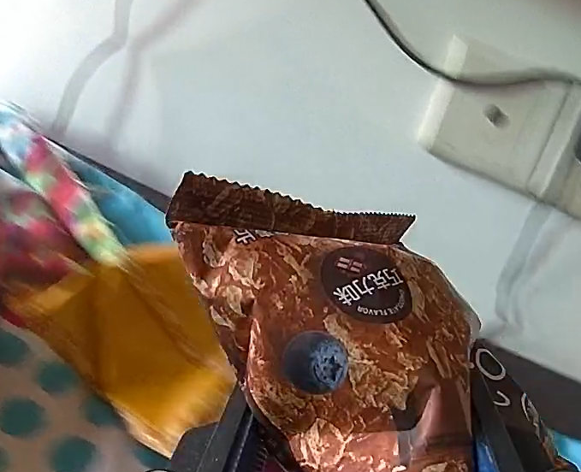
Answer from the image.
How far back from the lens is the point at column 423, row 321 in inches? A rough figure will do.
Approximately 4 inches.
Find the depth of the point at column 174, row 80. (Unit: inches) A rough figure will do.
Approximately 17 inches.
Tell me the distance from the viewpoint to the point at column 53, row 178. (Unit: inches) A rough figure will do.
Approximately 15 inches.
